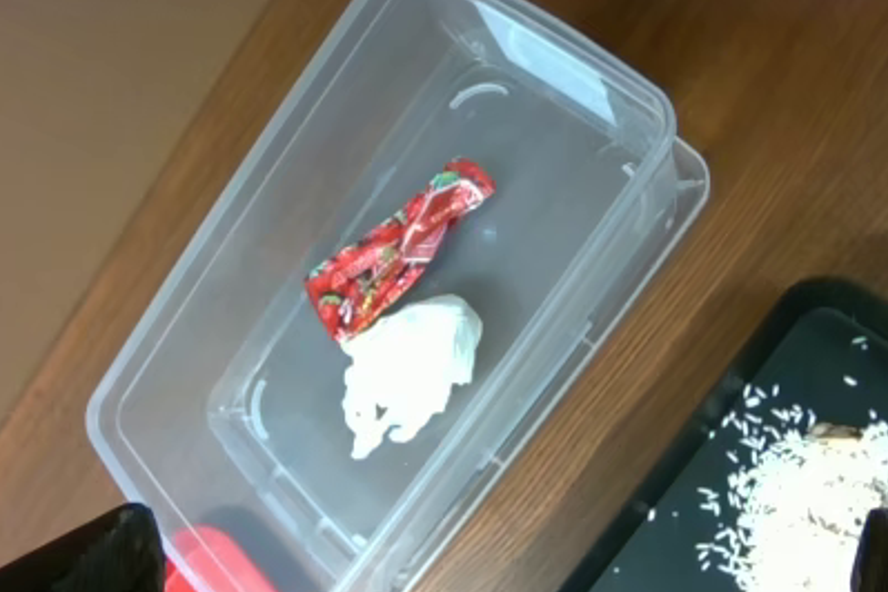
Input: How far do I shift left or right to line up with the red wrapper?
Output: Best guess: 9.2cm to the left.
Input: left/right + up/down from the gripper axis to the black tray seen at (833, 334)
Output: It's 16.0cm to the right and 10.4cm down.
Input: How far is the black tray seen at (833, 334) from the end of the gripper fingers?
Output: Roughly 30.8cm.
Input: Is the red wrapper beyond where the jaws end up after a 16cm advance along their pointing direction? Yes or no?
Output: Yes
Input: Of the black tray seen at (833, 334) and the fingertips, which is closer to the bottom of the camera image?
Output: The fingertips are closer to the bottom edge than the black tray seen at (833, 334).
